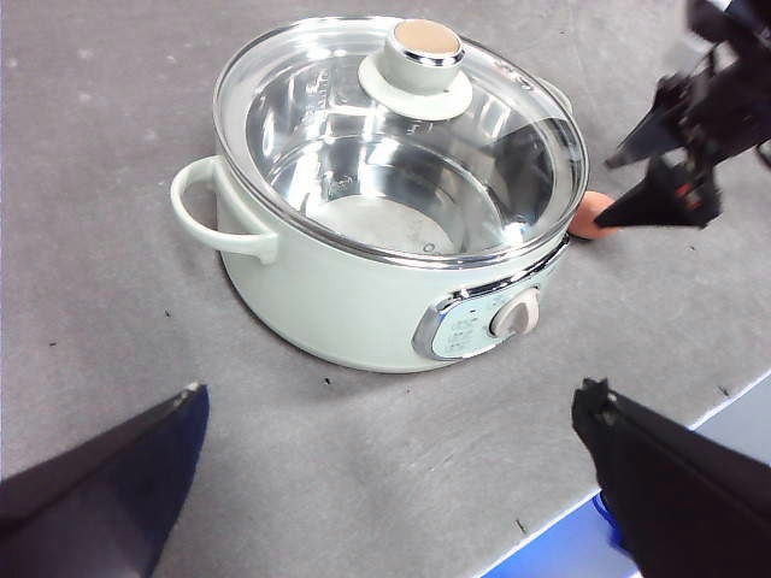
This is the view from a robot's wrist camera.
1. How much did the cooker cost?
Can't tell from a photo
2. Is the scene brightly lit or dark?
Brightly lit
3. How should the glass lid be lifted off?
Grip the knob and lift straight up
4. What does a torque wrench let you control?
How tightly a bolt is turned
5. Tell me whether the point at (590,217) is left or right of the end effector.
Right.
